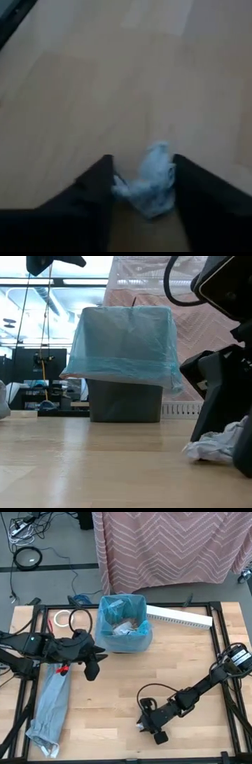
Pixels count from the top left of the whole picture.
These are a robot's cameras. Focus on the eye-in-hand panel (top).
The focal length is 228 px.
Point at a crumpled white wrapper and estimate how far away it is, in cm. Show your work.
Pixel: (147, 183)
Opposite edges: (130, 202), (175, 166)
Apparent span = √((175 − 130)² + (202 − 166)²) = 58 px
Physical span ≈ 2.5 cm
Depth = focal length × physical span / apparent span = 228 × 2.5 / 58 = 9.8 cm
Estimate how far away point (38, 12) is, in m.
0.17
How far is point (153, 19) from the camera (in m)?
0.15
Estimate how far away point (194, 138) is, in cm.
11.4
